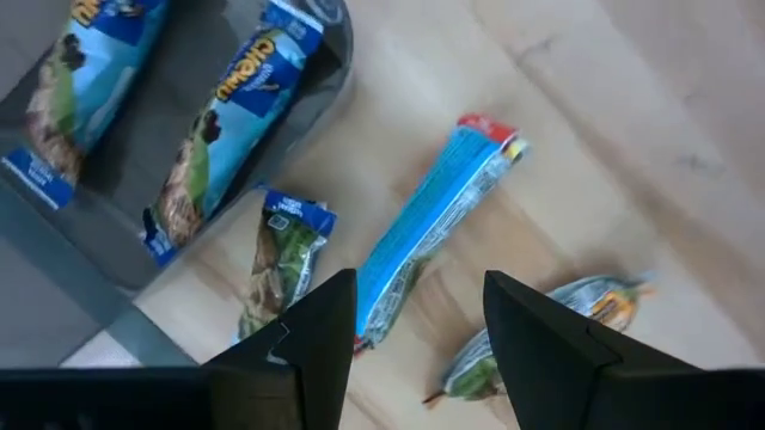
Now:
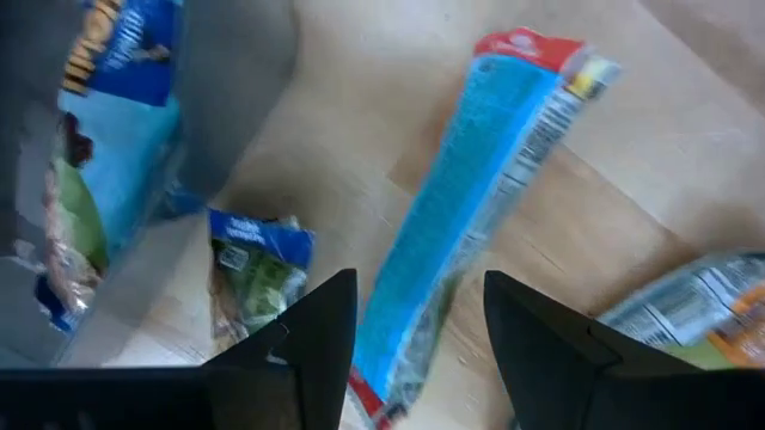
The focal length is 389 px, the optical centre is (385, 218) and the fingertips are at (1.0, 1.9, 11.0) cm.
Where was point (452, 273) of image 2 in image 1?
[420, 251]
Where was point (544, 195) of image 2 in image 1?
[485, 216]
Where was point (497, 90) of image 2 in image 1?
[465, 147]
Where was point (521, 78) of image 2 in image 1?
[479, 143]
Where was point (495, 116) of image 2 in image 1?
[461, 161]
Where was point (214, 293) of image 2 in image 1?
[260, 244]
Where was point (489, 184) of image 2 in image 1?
[453, 199]
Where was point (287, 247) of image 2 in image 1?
[317, 221]
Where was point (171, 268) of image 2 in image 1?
[230, 225]
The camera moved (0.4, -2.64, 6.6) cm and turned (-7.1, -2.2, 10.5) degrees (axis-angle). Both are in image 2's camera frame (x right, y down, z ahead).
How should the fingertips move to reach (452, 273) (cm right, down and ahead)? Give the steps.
In image 1: (420, 251)
Lens distortion: small
With the camera's turn undone = (420, 251) rotated by (7.1, 2.2, -10.5) degrees = (436, 195)
Shift in y = 195 − 273 = -78 px
Pixels from centre = 195 − 218 = -23 px
Depth = (focal length × move down − pixels from centre × move ahead) / shift = (389 × (-2.64) − (-23) × 6.6) / (-78) = (-1026.96 − (-151.8)) / (-78) = -875.16 / (-78) = 11.2 cm
Right of the camera = (x − centre x) × depth / focal length = (452 − 385) × 11.2 / 389 = 1.9 cm
Down from the camera = (y − centre y) × depth / focal length = (273 − 218) × 11.2 / 389 = 1.6 cm
Offset = (right, down, depth) − fingertips = (1.9, 1.6, 11.2) − (1.0, 1.9, 11.0) = (0.9, -0.3, 0.2) cm
Between the fingers? yes
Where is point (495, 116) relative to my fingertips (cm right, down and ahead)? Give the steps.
In image 1: (461, 161)
Lens distortion: small
With the camera's turn undone = (461, 161) rotated by (7.1, 2.2, -10.5) degrees = (462, 95)
Shift in x = 462 − 495 = -33 px
Pixels from centre = 462 − 385 = 77 px
Depth = (focal length × move right − pixels from centre × move ahead) / shift = (389 × 0.4 − 77 × 6.6) / (-33) = (155.6 − 508.2) / (-33) = -352.6 / (-33) = 10.7 cm
Right of the camera = (x − centre x) × depth / focal length = (495 − 385) × 10.7 / 389 = 3.0 cm
Down from the camera = (y − centre y) × depth / focal length = (116 − 218) × 10.7 / 389 = -2.8 cm
Offset = (right, down, depth) − fingertips = (3.0, -2.8, 10.7) − (1.0, 1.9, 11.0) = (2.0, -4.7, -0.3) cm
Between the fingers? no
